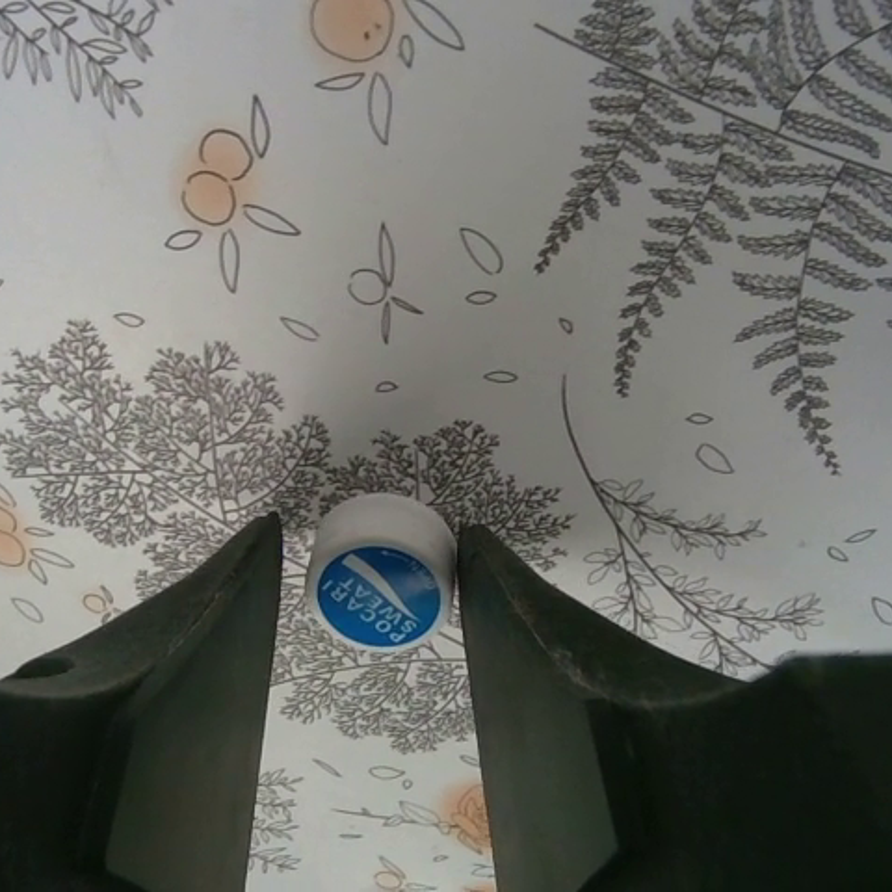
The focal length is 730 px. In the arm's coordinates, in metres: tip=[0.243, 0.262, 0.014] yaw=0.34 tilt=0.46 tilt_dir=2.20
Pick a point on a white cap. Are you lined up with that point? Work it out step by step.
White cap: pixel (383, 556)
Spot straight below the gripper: (368, 537)
Gap right in the picture ≈ 0.004 m
Gap up in the picture ≈ 0.002 m
Picture right, in the arm's axes = (cos(yaw), sin(yaw)) = (cos(0.34), sin(0.34)) = (0.943, 0.333)
Picture up, in the arm's axes = (-sin(yaw), cos(yaw)) = (-0.333, 0.943)
Move = gap right * picture right + gap up * picture up = 0.004 * (0.943, 0.333) + 0.002 * (-0.333, 0.943) = (0.003, 0.003) m
Target = tip + move = (0.243, 0.262) + (0.003, 0.003) = (0.246, 0.265) m
Length of the move = sqrt(0.003^2 + 0.003^2) = 0.004 m
Lined up (within 0.02 m)? 0.004 < 0.02, so yes
